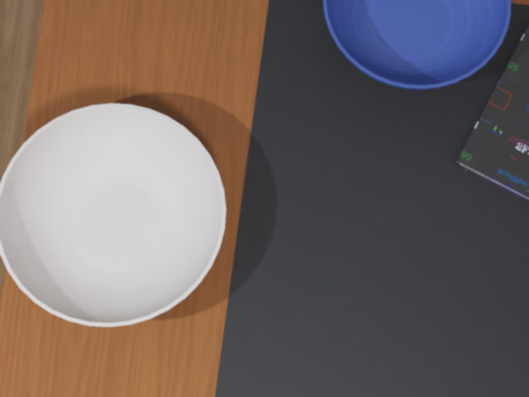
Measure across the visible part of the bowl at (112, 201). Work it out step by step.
Physical size ≈ 19.1 cm
Opposite edges: (112, 103), (112, 326)
Apparent size = 326 - 103 = 223 px
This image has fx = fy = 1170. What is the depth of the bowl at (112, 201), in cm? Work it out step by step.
Depth = focal length × physical size / apparent size = 1170 × 19.1 / 223 = 100.2 cm
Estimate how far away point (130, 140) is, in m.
1.026
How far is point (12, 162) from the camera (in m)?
0.986
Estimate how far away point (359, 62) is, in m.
1.044
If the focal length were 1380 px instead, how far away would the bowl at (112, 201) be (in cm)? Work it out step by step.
Depth = focal length × physical size / apparent size = 1380 × 19.1 / 223 = 118.2 cm
